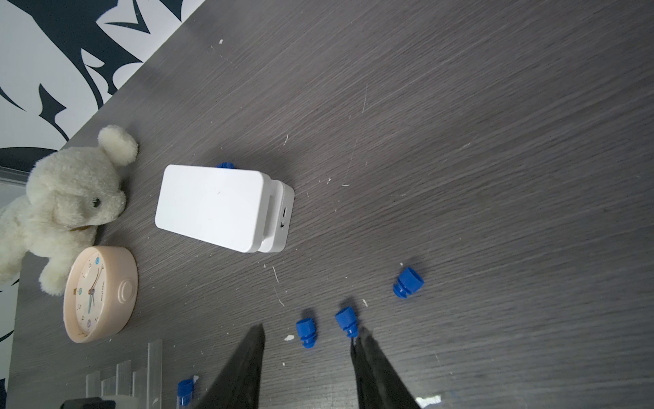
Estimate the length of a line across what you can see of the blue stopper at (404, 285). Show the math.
Real size ~ 2.3 cm
Edge pixels: (396, 295), (417, 273)
Size in pixels = sqrt((417 - 396)**2 + (295 - 273)**2) = 30 px
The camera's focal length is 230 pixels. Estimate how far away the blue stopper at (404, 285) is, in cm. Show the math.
Depth = focal length * real size / size in pixels = 230 * 2.3 / 30 = 17.6 cm
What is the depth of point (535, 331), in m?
0.145
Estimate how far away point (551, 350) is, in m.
0.141
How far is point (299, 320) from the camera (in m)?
0.222
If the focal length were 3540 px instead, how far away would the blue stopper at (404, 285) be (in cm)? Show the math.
Depth = focal length * real size / size in pixels = 3540 * 2.3 / 30 = 271.4 cm
